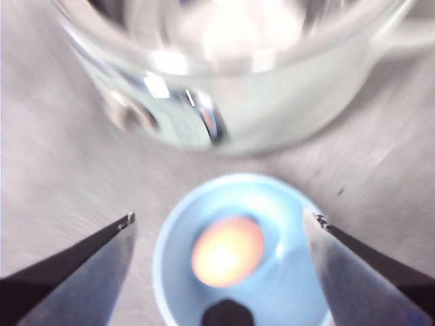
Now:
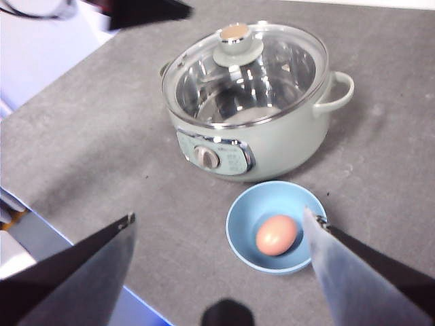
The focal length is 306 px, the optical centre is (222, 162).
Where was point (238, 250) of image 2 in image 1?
[171, 304]
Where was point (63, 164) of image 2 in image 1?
out of view
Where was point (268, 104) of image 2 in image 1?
[271, 0]
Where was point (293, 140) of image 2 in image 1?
[311, 107]
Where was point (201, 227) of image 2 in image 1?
hidden
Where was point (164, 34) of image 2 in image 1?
out of view
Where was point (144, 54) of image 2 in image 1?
out of view
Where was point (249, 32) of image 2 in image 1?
out of view
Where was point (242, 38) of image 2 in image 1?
out of view
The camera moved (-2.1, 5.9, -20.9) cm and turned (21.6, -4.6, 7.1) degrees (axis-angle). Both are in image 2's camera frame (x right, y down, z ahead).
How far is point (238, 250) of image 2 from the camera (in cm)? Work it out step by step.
Match in image 1: (171, 304)
Lens distortion: small
Without the rotation = (171, 304) rotated by (-21.6, 4.6, -7.1) degrees = (216, 488)
Shift in y = 488 - 250 = 238 px
Pixels from centre = 488 - 162 = 326 px
Depth = (focal length × move down - pixels from centre × move ahead) / shift = (306 × 5.9 - 326 × (-20.9)) / 238 = (1805.4 - (-6813.4)) / 238 = 8618.8 / 238 = 36.2 cm
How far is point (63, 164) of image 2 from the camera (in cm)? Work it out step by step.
Match in image 1: out of view, so can't triangulate
Depth by eye ≈ 60.4 cm
